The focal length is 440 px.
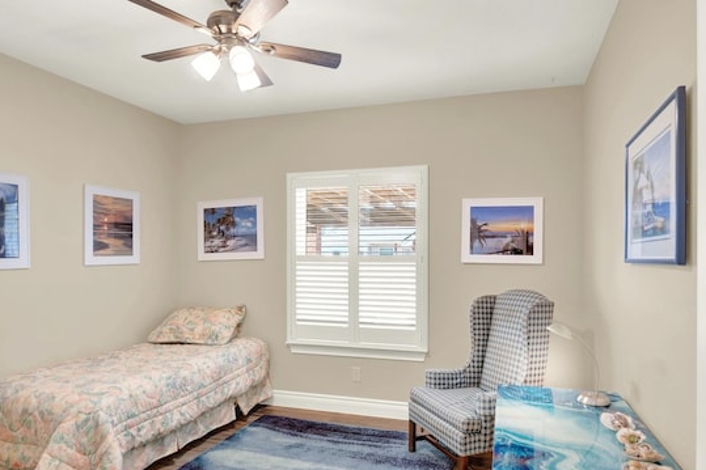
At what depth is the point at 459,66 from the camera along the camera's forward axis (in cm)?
298

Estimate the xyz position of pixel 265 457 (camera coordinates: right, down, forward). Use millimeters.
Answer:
(-592, 1512, 3022)

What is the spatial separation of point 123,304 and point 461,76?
3280 millimetres

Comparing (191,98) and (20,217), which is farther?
(191,98)

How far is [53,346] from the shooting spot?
3225 millimetres

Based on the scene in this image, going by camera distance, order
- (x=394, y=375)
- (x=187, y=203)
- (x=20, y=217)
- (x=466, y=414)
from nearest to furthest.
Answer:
(x=466, y=414) → (x=20, y=217) → (x=394, y=375) → (x=187, y=203)

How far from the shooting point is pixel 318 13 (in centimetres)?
235

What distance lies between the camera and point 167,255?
4299 millimetres

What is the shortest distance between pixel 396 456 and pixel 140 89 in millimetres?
3320

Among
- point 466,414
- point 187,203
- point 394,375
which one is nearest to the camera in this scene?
point 466,414

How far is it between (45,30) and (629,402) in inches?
143

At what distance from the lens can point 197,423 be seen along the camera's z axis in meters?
3.28

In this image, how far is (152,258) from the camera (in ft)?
13.5

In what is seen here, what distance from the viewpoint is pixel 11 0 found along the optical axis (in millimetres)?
2317

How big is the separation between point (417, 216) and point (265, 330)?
1.74 meters

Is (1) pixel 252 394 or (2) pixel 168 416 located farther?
(1) pixel 252 394

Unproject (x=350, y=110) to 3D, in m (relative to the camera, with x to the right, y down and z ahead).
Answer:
(-0.02, -1.08, 3.87)

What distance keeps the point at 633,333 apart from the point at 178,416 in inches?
108

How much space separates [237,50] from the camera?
212 centimetres

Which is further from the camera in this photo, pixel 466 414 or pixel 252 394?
pixel 252 394

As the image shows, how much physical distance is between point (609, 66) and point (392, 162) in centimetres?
175

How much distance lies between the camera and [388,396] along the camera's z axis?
3711mm

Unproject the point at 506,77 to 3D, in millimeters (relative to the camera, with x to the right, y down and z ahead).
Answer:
(1115, -1140, 3174)
